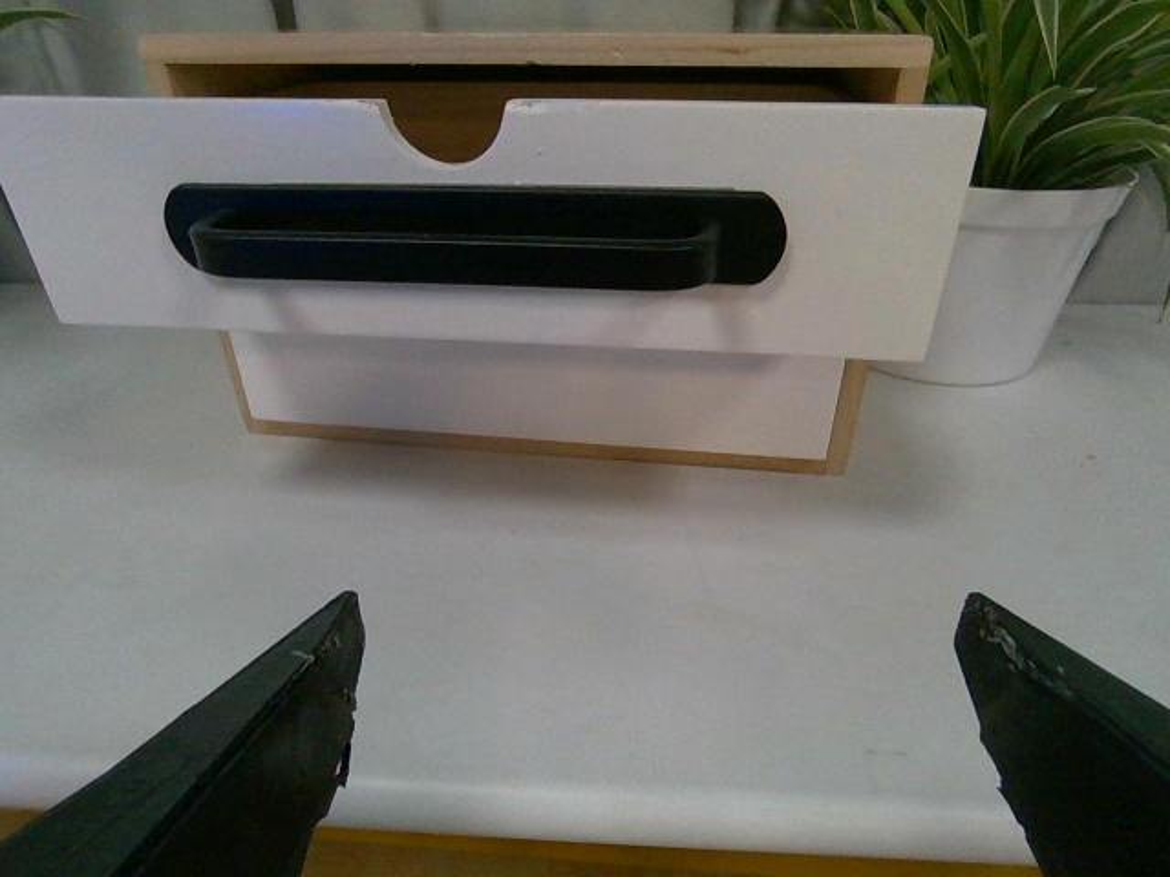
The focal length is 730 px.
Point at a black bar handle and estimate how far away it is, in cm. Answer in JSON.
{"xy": [485, 236], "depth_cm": 22.3}
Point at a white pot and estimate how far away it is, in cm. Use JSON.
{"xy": [1026, 245], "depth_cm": 42.9}
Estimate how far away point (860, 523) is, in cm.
36.6
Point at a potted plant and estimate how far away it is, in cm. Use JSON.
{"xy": [1070, 73], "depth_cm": 40.0}
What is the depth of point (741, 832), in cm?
23.1
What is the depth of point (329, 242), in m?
0.228
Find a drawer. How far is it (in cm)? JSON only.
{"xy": [863, 178], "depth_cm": 22.0}
